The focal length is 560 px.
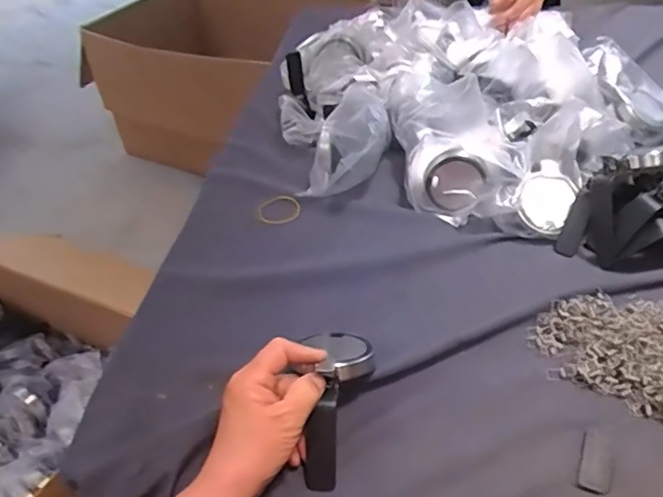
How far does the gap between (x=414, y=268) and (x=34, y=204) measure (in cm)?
133.2

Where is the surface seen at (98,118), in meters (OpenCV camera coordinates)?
(-0.653, -0.365, 1.570)

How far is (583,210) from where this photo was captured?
1.883ft

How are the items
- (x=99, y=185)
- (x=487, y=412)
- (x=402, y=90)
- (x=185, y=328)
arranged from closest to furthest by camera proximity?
(x=487, y=412) → (x=185, y=328) → (x=402, y=90) → (x=99, y=185)

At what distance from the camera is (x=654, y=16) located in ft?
3.294

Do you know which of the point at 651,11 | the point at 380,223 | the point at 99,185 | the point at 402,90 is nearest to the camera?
the point at 380,223

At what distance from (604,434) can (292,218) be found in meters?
0.377

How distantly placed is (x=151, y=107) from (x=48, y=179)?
14.64 inches

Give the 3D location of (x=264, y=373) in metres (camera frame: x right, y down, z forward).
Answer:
(-0.050, 0.092, 0.415)

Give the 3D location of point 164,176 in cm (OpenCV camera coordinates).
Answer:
(-44.7, -19.2, 149.9)

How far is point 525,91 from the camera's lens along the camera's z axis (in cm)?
69.3

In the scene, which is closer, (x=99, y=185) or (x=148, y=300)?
(x=148, y=300)

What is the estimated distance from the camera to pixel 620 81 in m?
0.724

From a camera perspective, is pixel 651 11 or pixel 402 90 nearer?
pixel 402 90

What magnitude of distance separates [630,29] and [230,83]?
85.8 cm

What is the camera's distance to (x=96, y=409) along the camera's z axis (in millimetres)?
492

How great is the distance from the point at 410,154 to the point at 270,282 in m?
0.234

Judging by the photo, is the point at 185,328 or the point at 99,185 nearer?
the point at 185,328

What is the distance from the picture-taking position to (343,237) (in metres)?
0.607

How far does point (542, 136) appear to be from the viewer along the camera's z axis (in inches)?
24.15

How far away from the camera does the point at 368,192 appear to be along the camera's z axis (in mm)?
671

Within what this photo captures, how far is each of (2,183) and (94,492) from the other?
1.380 metres

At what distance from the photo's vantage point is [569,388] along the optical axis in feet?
1.551
